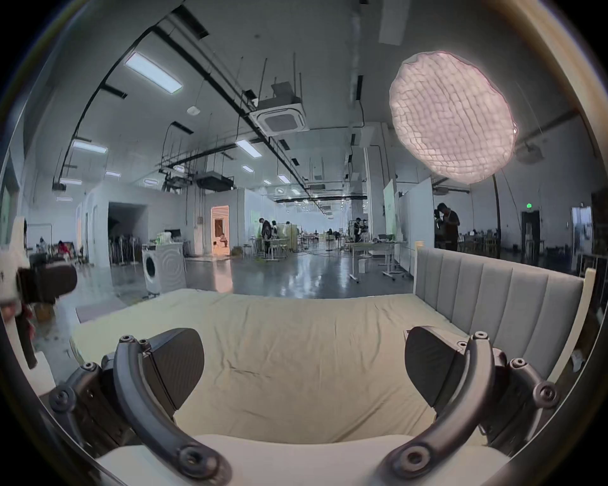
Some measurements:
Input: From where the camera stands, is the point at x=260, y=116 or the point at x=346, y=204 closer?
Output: Looking at the point at x=260, y=116 and the point at x=346, y=204, what sits nearer the lens is the point at x=260, y=116.
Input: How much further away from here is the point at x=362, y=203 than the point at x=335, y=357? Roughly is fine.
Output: Measured from the camera, the point at x=362, y=203 sits behind the point at x=335, y=357 by 6.7 m.
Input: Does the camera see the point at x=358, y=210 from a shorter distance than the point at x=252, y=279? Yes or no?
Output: No.
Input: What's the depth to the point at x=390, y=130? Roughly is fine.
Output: The point at x=390, y=130 appears at a camera distance of 5.8 m.
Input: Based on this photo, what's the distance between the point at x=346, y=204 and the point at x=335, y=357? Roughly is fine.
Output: Measured point to point, the point at x=346, y=204 and the point at x=335, y=357 are 7.4 m apart.
